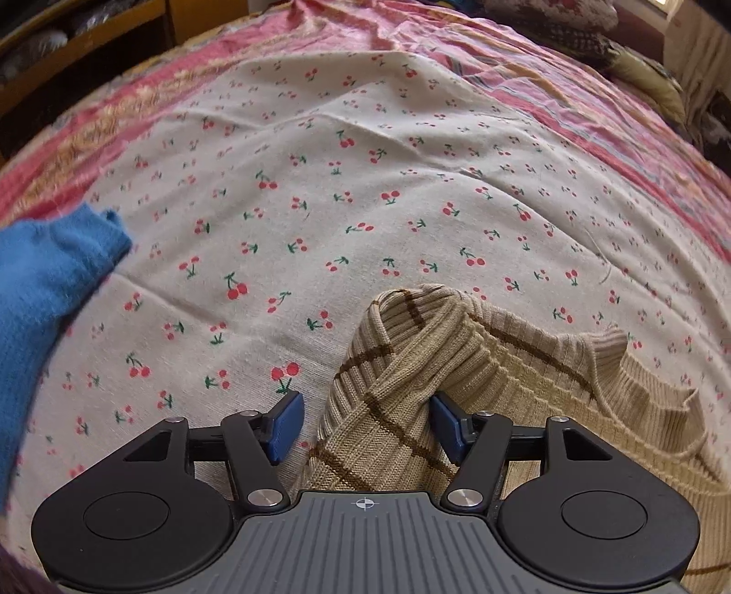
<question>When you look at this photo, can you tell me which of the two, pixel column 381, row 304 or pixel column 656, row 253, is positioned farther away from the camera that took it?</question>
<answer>pixel column 656, row 253</answer>
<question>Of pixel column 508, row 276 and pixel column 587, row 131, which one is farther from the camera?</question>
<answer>pixel column 587, row 131</answer>
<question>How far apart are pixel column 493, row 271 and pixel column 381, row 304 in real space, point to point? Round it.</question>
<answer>4 inches</answer>
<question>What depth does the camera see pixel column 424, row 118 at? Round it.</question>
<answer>12 inches</answer>
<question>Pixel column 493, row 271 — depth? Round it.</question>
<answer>9 inches</answer>
